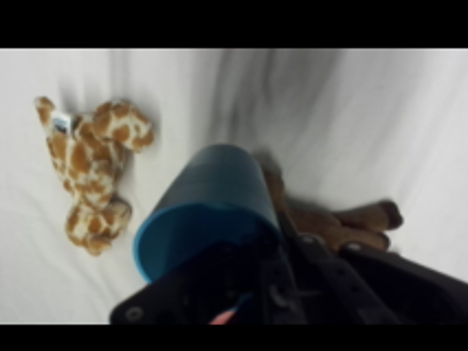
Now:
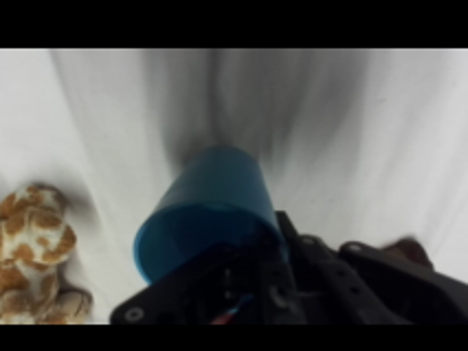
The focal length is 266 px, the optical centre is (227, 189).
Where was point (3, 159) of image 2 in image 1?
[104, 78]
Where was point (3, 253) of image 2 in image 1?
[106, 131]
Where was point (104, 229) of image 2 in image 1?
[162, 149]
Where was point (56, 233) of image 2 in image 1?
[144, 126]
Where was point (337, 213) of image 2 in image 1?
[339, 165]
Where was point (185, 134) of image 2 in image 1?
[243, 83]
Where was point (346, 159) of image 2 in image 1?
[351, 122]
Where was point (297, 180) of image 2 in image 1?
[315, 133]
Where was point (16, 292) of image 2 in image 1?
[106, 163]
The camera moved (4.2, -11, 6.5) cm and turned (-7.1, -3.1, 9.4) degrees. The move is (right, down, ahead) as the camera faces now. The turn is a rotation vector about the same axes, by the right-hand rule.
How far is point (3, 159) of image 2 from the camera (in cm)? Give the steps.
In image 1: (104, 78)
Lens distortion: small
With the camera's turn undone = (104, 78) rotated by (7.1, 3.1, -9.4) degrees = (95, 62)
Disparity in y = 62 - 159 = -97 px
Pixels from centre = 62 - 189 = -127 px
Depth = (focal length * move down - pixels from centre * move ahead) / disparity = (266 * (-11) - (-127) * 6.5) / (-97) = (-2926 - (-825.5)) / (-97) = -2100.5 / (-97) = 21.7 cm
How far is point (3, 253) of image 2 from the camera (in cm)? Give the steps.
In image 1: (106, 131)
Lens distortion: small
With the camera's turn undone = (106, 131) rotated by (7.1, 3.1, -9.4) degrees = (109, 117)
Disparity in y = 117 - 253 = -136 px
Pixels from centre = 117 - 189 = -72 px
Depth = (focal length * move down - pixels from centre * move ahead) / disparity = (266 * (-11) - (-72) * 6.5) / (-136) = (-2926 - (-468)) / (-136) = -2458 / (-136) = 18.1 cm
